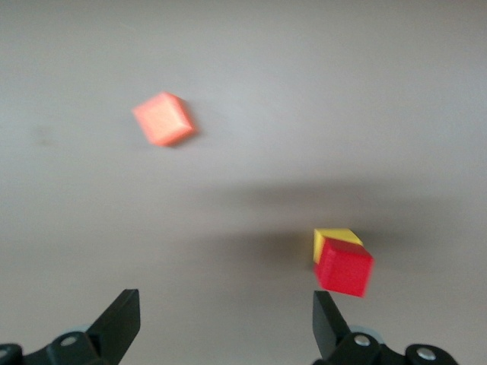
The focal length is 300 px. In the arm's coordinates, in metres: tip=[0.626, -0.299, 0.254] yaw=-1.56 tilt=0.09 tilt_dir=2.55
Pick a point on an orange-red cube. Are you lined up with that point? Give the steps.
Orange-red cube: at (163, 118)
Going straight down, the gripper lands at: (248, 199)
Offset right in the picture ≈ -0.102 m
Offset up in the picture ≈ 0.113 m
Picture right, in the arm's axes = (cos(yaw), sin(yaw)) = (cos(-1.56), sin(-1.56)) = (0.011, -1.000)
Picture up, in the arm's axes = (-sin(yaw), cos(yaw)) = (1.000, 0.011)
Move = offset right · picture right + offset up · picture up = -0.102 · (0.011, -1.000) + 0.113 · (1.000, 0.011) = (0.112, 0.103) m
New position = tip + move = (0.626, -0.299) + (0.112, 0.103) = (0.738, -0.196) m
Distance to move = √(0.112² + 0.103²) = 0.152 m
Lined up (within 0.02 m)? 0.152 ≥ 0.02, so no
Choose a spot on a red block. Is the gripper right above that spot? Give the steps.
Red block: at (344, 268)
Going straight down, the gripper lands at: (248, 199)
Offset right in the picture ≈ 0.107 m
Offset up in the picture ≈ -0.052 m
Picture right, in the arm's axes = (cos(yaw), sin(yaw)) = (cos(-1.56), sin(-1.56)) = (0.011, -1.000)
Picture up, in the arm's axes = (-sin(yaw), cos(yaw)) = (1.000, 0.011)
Move = offset right · picture right + offset up · picture up = 0.107 · (0.011, -1.000) + (-0.052) · (1.000, 0.011) = (-0.051, -0.108) m
New position = tip + move = (0.626, -0.299) + (-0.051, -0.108) = (0.575, -0.407) m
Distance to move = √((-0.051)² + (-0.108)²) = 0.119 m
Lined up (within 0.02 m)? 0.119 ≥ 0.02, so no
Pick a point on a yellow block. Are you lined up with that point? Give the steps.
Yellow block: at (329, 233)
Going straight down, the gripper lands at: (248, 199)
Offset right in the picture ≈ 0.112 m
Offset up in the picture ≈ -0.042 m
Picture right, in the arm's axes = (cos(yaw), sin(yaw)) = (cos(-1.56), sin(-1.56)) = (0.011, -1.000)
Picture up, in the arm's axes = (-sin(yaw), cos(yaw)) = (1.000, 0.011)
Move = offset right · picture right + offset up · picture up = 0.112 · (0.011, -1.000) + (-0.042) · (1.000, 0.011) = (-0.041, -0.112) m
New position = tip + move = (0.626, -0.299) + (-0.041, -0.112) = (0.585, -0.411) m
Distance to move = √((-0.041)² + (-0.112)²) = 0.119 m
Lined up (within 0.02 m)? 0.119 ≥ 0.02, so no
